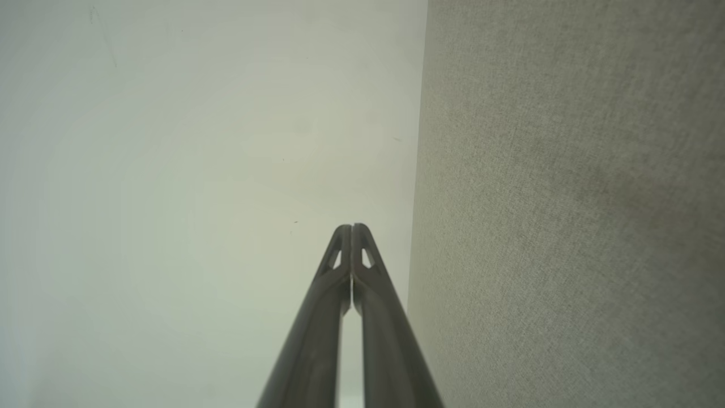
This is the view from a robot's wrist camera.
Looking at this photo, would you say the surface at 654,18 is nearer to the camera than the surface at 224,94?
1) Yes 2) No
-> 1
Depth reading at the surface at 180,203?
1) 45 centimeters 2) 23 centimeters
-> 1
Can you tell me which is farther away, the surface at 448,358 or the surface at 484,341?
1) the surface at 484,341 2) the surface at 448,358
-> 2
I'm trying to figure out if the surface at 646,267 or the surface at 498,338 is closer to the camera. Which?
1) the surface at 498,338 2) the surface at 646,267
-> 2
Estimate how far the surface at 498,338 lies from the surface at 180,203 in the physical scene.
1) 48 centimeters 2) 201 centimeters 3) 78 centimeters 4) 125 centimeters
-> 1
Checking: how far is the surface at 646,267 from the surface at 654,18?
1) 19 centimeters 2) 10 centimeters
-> 2
